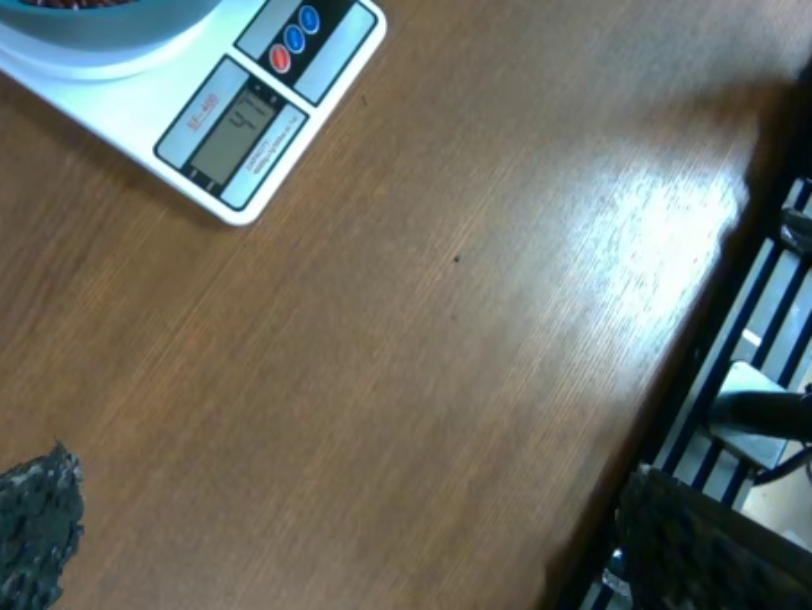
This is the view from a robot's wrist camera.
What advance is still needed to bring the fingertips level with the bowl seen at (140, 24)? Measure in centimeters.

20.1 cm.

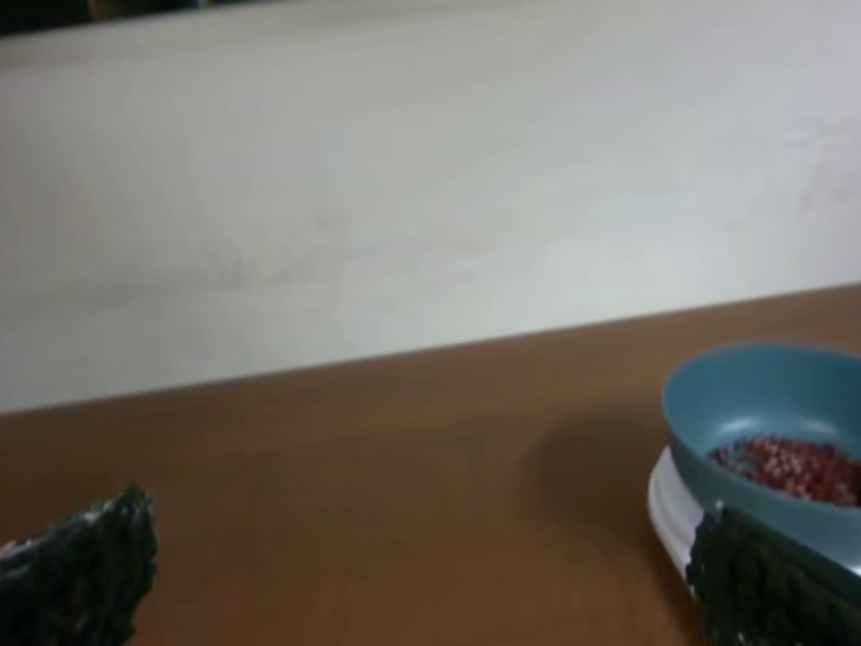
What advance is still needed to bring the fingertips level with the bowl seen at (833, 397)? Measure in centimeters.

27.0 cm.

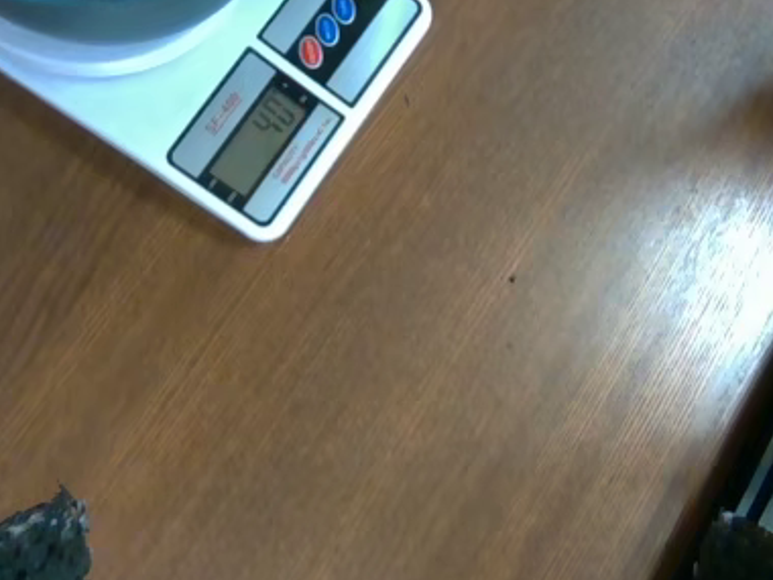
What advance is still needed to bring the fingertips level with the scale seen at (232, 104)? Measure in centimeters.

24.9 cm.

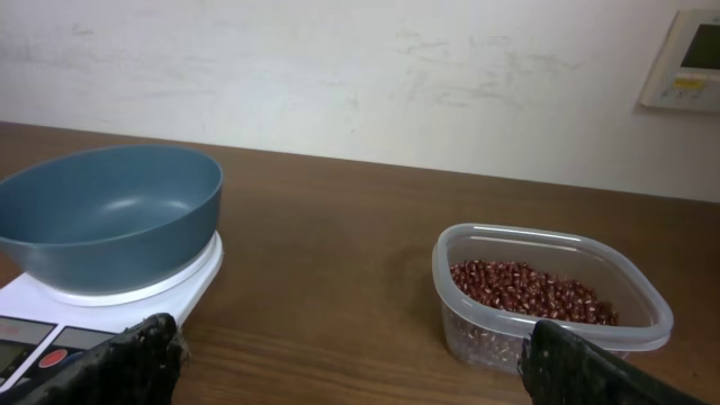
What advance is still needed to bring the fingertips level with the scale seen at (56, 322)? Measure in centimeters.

13.6 cm.

